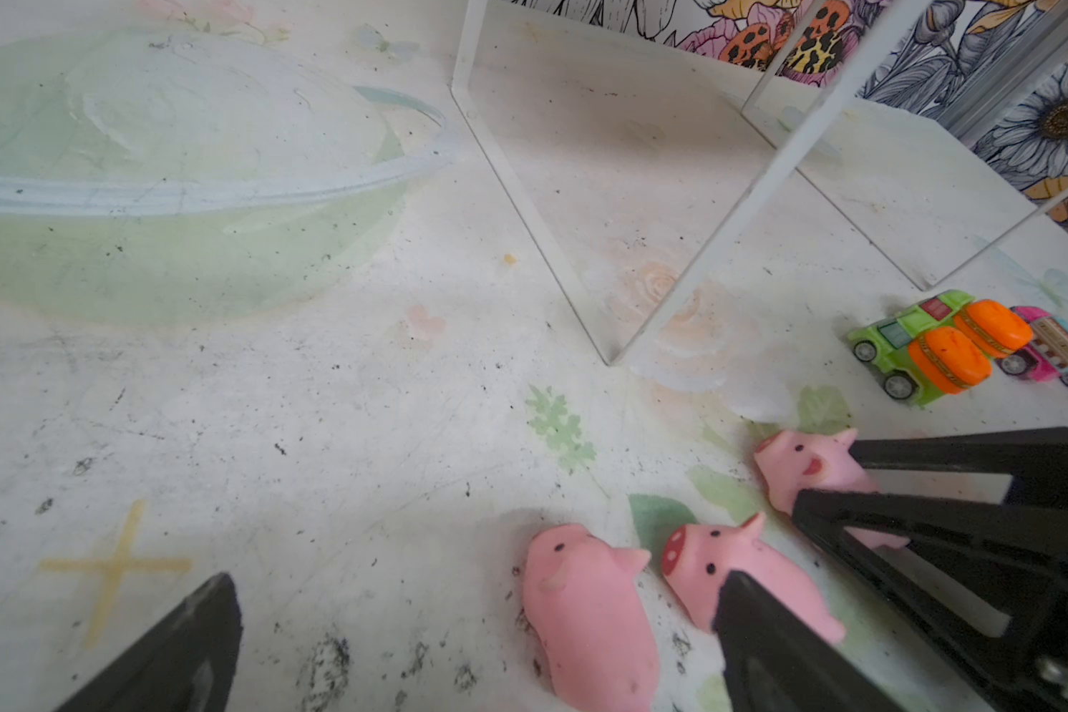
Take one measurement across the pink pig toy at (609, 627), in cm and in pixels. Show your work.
Real size ~ 3.0 cm
Edge pixels: (537, 633), (649, 624)
Apparent size = sqrt((649 - 537)**2 + (633 - 624)**2) = 112 px
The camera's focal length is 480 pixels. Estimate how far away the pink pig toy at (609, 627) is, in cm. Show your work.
Distance = focal length * real size / apparent size = 480 * 3.0 / 112 = 12.9 cm
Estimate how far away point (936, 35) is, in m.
0.560
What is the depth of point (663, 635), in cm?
15.3
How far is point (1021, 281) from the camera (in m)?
0.397
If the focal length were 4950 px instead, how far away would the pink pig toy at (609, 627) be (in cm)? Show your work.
Distance = focal length * real size / apparent size = 4950 * 3.0 / 112 = 132.6 cm
